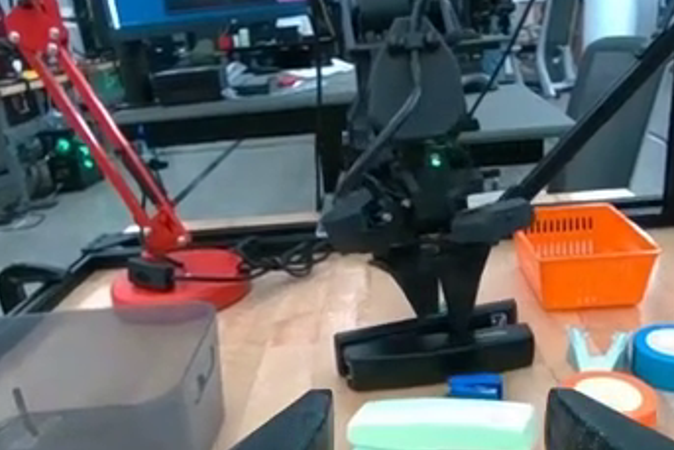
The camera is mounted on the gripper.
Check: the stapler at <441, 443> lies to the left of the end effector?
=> No.
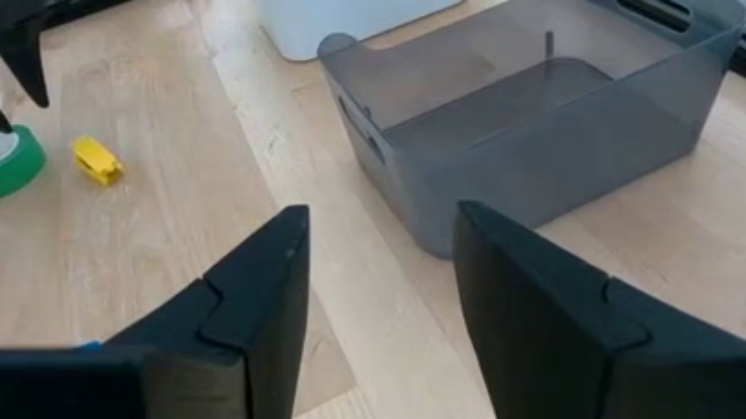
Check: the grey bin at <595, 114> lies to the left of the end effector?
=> No.
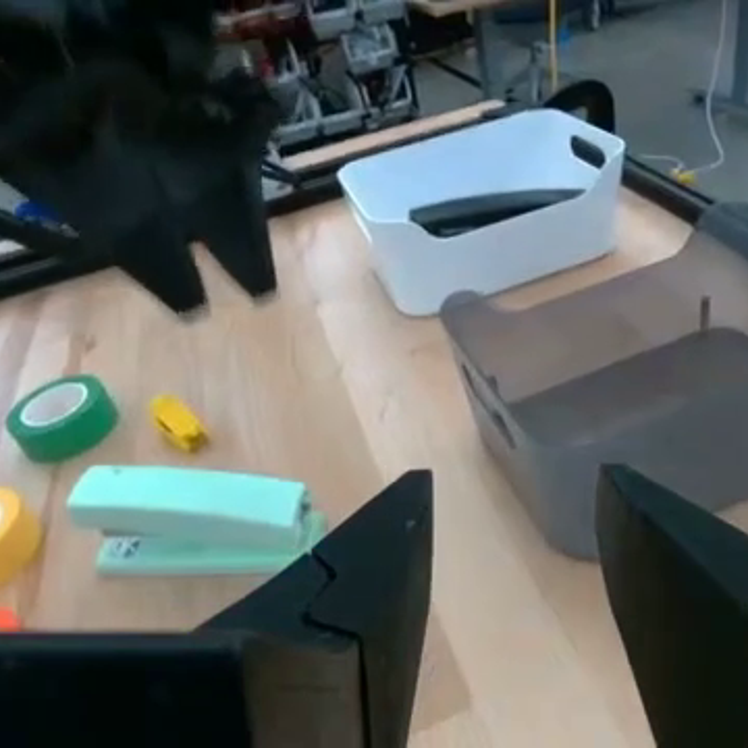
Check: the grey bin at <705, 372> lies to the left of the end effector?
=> No.
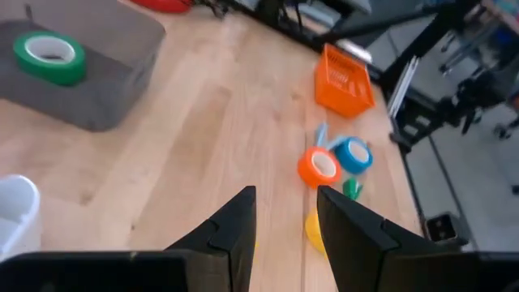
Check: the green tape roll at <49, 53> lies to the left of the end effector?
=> Yes.
